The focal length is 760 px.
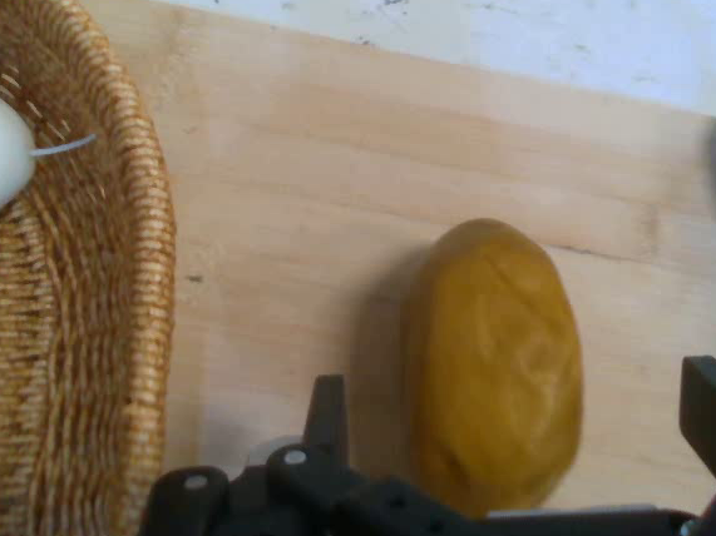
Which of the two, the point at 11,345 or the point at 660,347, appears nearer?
the point at 11,345

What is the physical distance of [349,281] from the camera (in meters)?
0.269

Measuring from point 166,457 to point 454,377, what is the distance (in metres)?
0.098

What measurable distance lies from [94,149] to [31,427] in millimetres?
87

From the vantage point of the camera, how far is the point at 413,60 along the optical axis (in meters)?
0.301

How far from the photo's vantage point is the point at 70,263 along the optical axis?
0.250 metres

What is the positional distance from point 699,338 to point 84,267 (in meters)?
0.218

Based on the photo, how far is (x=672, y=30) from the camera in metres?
0.322

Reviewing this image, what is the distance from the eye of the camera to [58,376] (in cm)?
24.1

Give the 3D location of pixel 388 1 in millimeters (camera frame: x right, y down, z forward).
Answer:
(12, -108, 308)

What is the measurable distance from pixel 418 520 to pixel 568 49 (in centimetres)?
25.6

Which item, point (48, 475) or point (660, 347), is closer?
point (48, 475)

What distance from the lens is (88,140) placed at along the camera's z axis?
0.233 meters

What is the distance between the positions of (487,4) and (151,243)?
195 millimetres

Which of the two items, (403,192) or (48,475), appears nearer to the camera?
(48,475)

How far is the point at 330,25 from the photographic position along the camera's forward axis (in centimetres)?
30.1

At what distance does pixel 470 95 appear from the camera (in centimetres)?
30.0

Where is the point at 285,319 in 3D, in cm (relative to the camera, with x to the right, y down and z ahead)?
(-2.5, 1.8, 26.2)

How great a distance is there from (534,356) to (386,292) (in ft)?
0.235

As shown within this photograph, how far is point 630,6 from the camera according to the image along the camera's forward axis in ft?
1.061

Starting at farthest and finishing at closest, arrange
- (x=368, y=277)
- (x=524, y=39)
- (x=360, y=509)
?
1. (x=524, y=39)
2. (x=368, y=277)
3. (x=360, y=509)

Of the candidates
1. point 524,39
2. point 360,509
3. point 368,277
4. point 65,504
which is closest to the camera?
point 360,509

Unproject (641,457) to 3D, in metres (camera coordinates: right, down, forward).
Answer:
(0.098, 0.066, 0.262)
